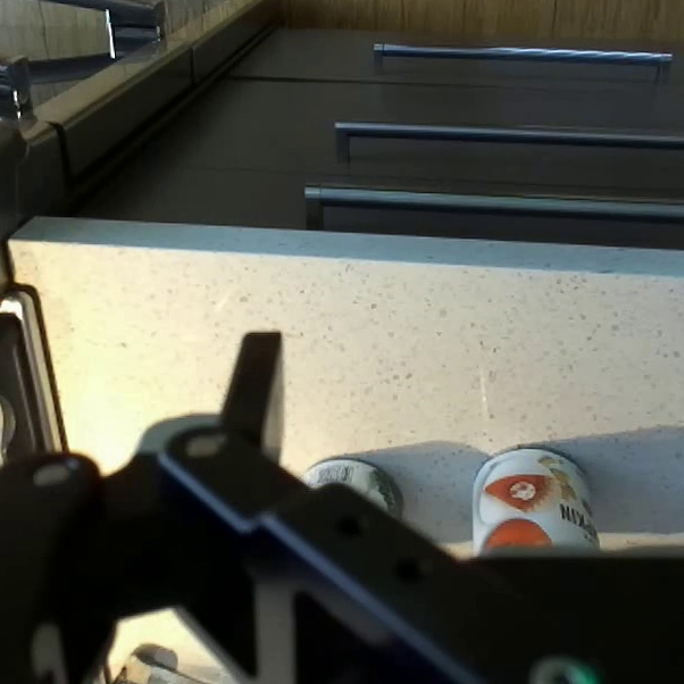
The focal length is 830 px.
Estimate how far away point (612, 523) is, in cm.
54.0
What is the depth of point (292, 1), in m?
1.28
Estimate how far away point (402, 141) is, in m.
0.70
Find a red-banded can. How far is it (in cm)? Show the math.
Position in the image: (531, 486)
Opposite edges: (472, 501), (589, 496)
Size in the image = √((589 - 472)² + (501 - 496)²) = 117 px
Physical size ≈ 6.8 cm
Distance from the camera = focal length · physical size / size in the image = 830 · 6.8 / 117 = 48.2 cm
